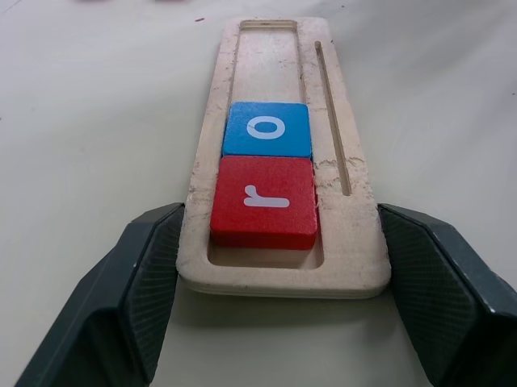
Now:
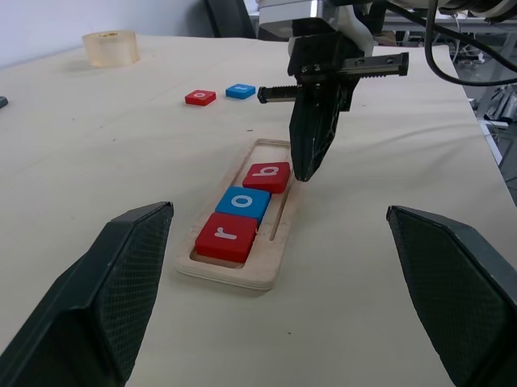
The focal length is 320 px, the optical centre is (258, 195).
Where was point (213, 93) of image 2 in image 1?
out of view
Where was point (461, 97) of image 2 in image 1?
out of view
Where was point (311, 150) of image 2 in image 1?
moved
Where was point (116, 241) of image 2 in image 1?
on the gripper
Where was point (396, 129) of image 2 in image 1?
out of view
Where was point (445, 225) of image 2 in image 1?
on the gripper
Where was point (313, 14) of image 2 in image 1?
out of view
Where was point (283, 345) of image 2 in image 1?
out of view
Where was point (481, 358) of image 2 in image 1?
on the gripper
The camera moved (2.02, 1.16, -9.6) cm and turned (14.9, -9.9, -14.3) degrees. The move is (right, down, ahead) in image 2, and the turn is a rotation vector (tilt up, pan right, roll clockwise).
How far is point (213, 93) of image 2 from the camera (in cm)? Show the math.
In image 1: out of view, so can't triangulate
Estimated depth: about 42.1 cm
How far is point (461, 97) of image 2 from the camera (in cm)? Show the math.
In image 1: out of view, so can't triangulate
Estimated depth: about 41.8 cm
